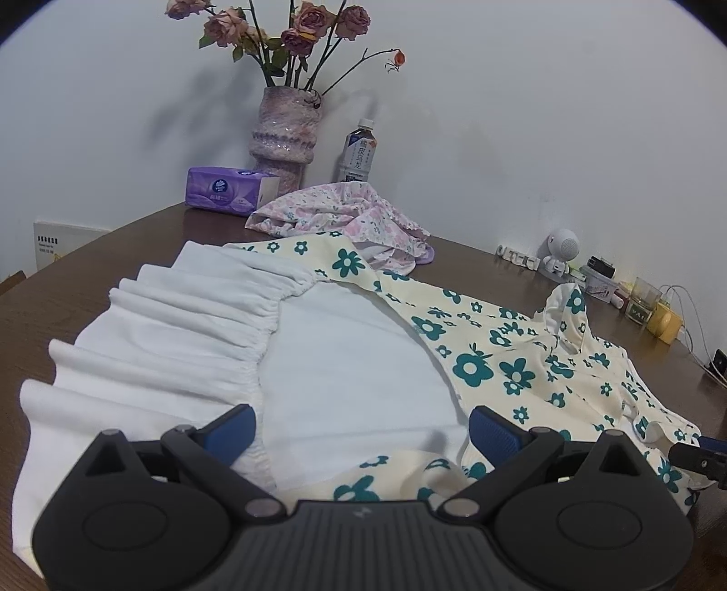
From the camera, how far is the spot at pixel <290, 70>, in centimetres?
48.4 centimetres
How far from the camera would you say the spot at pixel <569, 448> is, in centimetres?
8.5 centimetres
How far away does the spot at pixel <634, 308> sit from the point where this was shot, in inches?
26.1 inches
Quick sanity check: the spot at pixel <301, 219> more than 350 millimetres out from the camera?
yep
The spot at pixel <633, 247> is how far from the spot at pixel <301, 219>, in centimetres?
93.4 centimetres
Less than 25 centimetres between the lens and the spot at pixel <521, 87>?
nope
